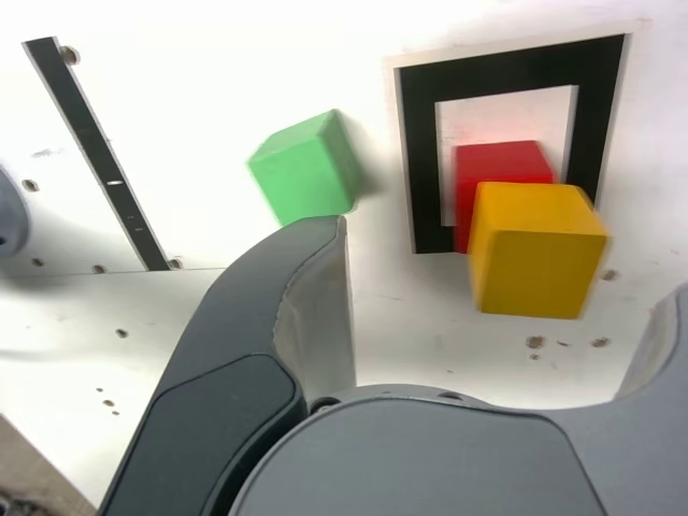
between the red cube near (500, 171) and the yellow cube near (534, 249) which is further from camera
the red cube

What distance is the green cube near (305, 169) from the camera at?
0.191 m

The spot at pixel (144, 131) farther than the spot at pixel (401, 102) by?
0.031 m

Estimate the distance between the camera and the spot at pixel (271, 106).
0.218 m

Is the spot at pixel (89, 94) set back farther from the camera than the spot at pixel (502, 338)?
nope

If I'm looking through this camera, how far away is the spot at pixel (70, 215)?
0.282 m

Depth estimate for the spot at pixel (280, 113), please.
0.219 m

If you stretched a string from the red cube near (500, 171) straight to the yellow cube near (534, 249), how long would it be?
0.047 m

